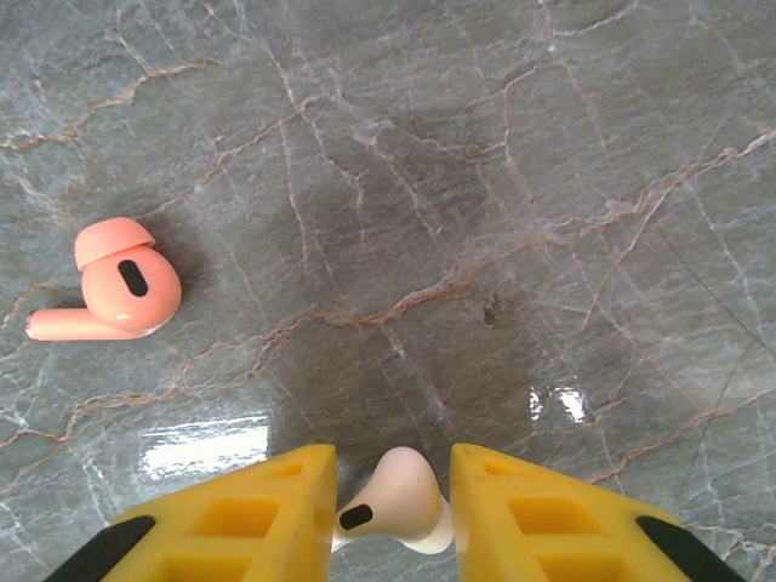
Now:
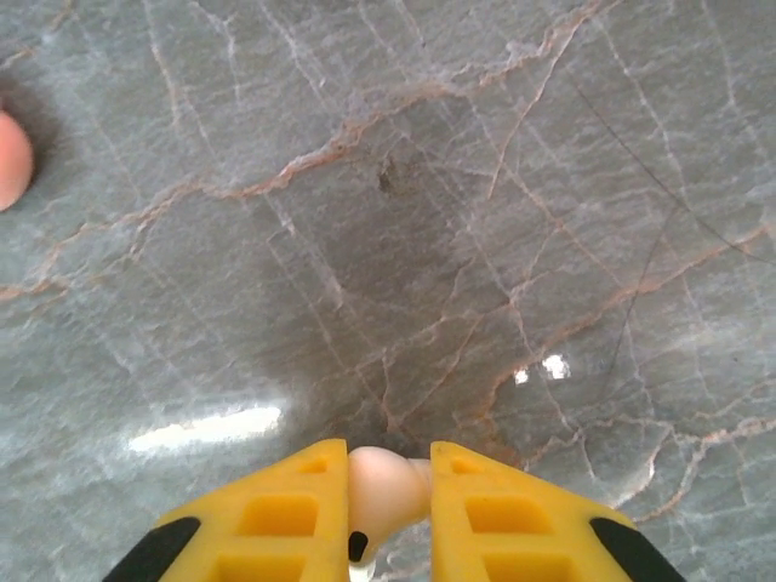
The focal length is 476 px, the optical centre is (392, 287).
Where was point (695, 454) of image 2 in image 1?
[762, 560]
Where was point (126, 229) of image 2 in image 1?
[252, 349]
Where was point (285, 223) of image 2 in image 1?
[396, 348]
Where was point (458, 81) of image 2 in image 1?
[561, 232]
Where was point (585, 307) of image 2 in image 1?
[663, 426]
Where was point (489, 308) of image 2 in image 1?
[575, 425]
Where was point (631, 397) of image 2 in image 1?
[703, 506]
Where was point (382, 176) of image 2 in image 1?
[487, 310]
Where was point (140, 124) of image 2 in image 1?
[272, 260]
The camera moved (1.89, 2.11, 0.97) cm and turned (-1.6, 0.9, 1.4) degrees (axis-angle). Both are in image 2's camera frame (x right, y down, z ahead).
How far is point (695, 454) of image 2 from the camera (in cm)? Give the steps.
Same point in image 1: (762, 560)
Lens distortion: small
Without the rotation = (762, 560) rotated by (1.6, -0.9, -1.4) degrees = (751, 531)
Shift in y = 531 - 454 = 77 px
Pixels from centre = 531 - 287 = 244 px
Depth = (focal length * move down - pixels from centre * move ahead) / shift = (476 * 2.11 - 244 * 0.97) / 77 = (1004.36 - 236.68) / 77 = 767.68 / 77 = 10.0 cm
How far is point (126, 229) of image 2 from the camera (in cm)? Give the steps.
Same point in image 1: (252, 349)
Lens distortion: small
Without the rotation = (252, 349) rotated by (1.6, -0.9, -1.4) degrees = (246, 339)
Shift in x = 246 - 126 = 120 px
Pixels from centre = 246 - 392 = -146 px
Depth = (focal length * move right - pixels from centre * move ahead) / shift = (476 * 1.89 - (-146) * 0.97) / 120 = (899.64 - (-141.62)) / 120 = 1041.26 / 120 = 8.7 cm
